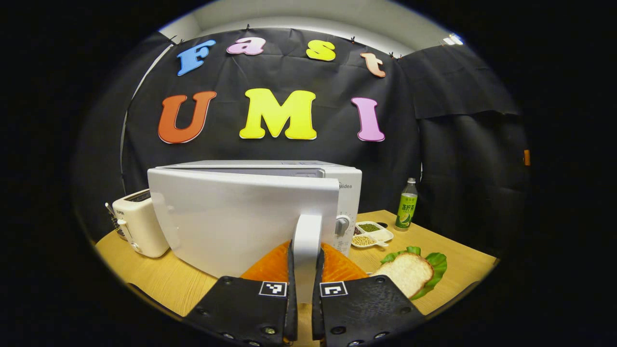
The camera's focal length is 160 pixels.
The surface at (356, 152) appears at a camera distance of 71.2 centimeters.
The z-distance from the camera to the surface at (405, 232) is 40.6 centimeters.
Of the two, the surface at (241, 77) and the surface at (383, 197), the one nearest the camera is the surface at (241, 77).
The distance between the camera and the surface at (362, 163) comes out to 72.4 centimeters.
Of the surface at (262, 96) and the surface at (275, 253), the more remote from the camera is the surface at (262, 96).
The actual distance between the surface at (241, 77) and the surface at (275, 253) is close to 81.2 centimeters.
